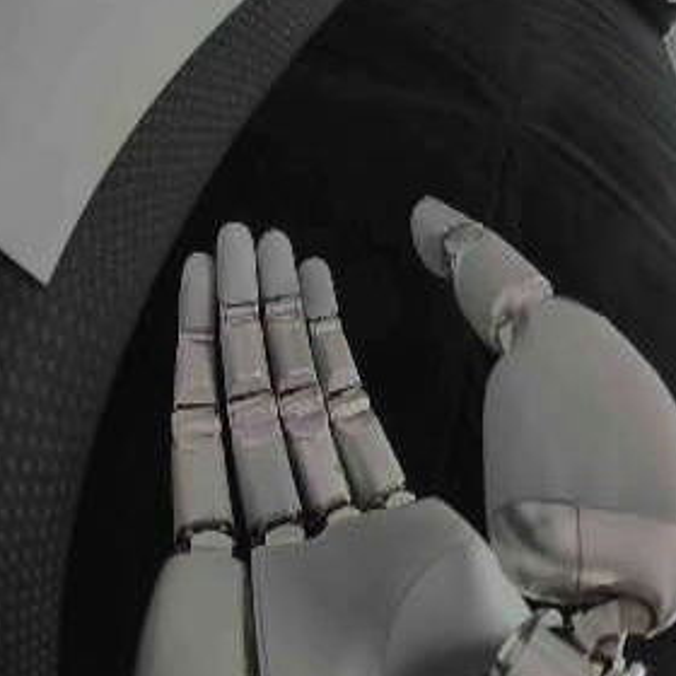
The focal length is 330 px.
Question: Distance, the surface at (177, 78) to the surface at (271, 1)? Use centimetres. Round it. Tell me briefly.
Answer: The distance of the surface at (177, 78) from the surface at (271, 1) is about 11 centimetres.

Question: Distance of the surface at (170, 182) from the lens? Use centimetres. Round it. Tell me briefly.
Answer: Measured from the camera, the surface at (170, 182) is 21 centimetres away.

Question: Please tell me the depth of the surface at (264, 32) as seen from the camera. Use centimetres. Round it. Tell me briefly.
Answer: The distance between the lens and the surface at (264, 32) is 23 centimetres.

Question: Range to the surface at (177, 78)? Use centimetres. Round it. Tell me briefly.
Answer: From where the picture was taken, the surface at (177, 78) is about 17 centimetres away.

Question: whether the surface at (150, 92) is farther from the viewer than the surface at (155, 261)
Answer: no

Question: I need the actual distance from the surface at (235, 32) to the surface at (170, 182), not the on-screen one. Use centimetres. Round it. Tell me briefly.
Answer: Straight-line distance, the surface at (235, 32) to the surface at (170, 182): 10 centimetres.

